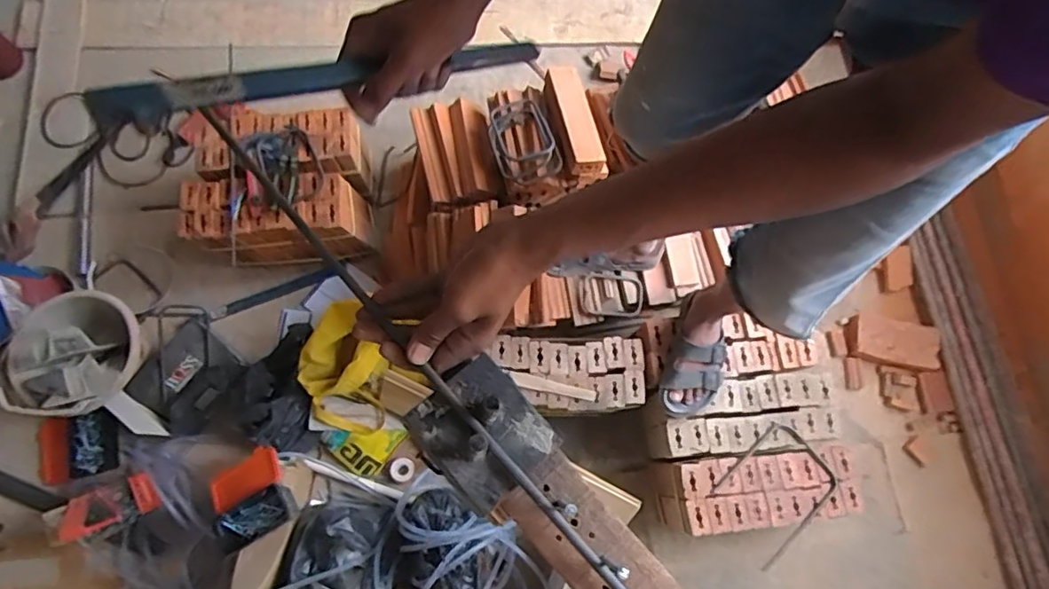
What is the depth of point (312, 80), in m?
0.469
